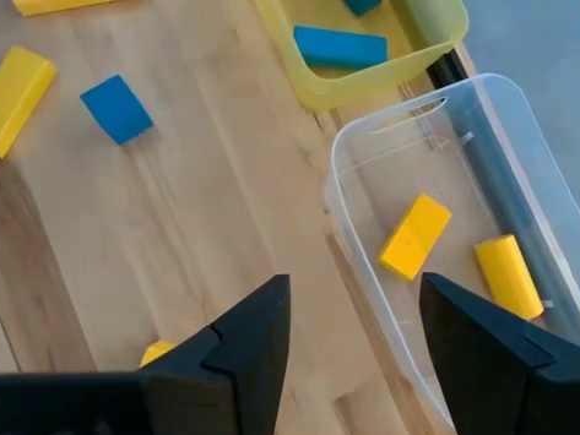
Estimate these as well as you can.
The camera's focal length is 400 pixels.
[request] Alignment check: must the yellow cube at x=419, y=228 move left or right in the picture to be in line with the fixed gripper?
A. right
B. left
[reply] B. left
[request] What horizontal direction, left or right, takes the yellow cube at x=419, y=228 to the yellow bar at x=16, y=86 in this picture?
A. left
B. right
[reply] A. left
[request] Toward the yellow cube at x=419, y=228, does the yellow bar need to move up or down in the image?
A. up
B. down
[reply] B. down
